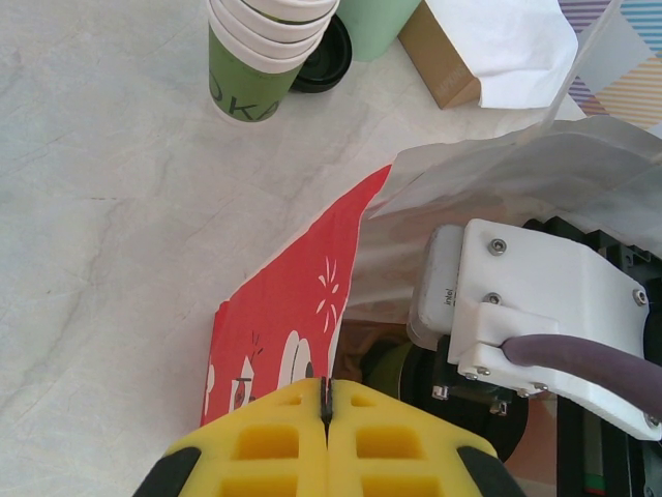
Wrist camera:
1. What's the z-distance of the loose black lid near (x=326, y=64) from the camera? Use a full sentence.
From the lens, the loose black lid near (x=326, y=64) is about 16.1 inches away.
2. What's the z-distance of point (x=153, y=339) from the camera? Use a full sentence.
From the lens, point (x=153, y=339) is about 11.9 inches away.
3. What's the z-distance of point (x=629, y=465) from the camera? Use a full sentence.
From the lens, point (x=629, y=465) is about 4.7 inches away.
4. What's the z-distance of point (x=634, y=25) from the camera? Use a full sentence.
From the lens, point (x=634, y=25) is about 21.6 inches away.
